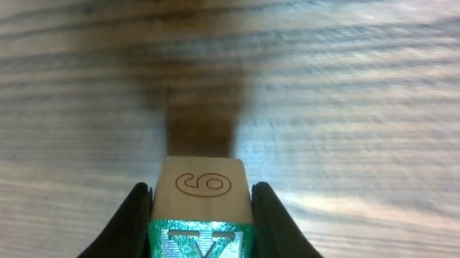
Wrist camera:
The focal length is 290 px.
Q: How far from the camera would you say the red drawing is, in centimeters? Roughly is fine. Number only.
A: 9
